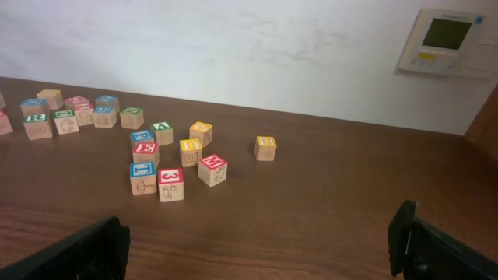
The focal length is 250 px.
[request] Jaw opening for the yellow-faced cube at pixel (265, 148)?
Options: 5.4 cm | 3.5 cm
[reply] 3.5 cm
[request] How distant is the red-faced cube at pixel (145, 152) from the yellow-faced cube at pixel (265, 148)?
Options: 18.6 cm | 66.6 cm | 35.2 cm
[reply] 18.6 cm
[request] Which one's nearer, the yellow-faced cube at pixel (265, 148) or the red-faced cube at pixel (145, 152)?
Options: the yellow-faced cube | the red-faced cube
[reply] the red-faced cube
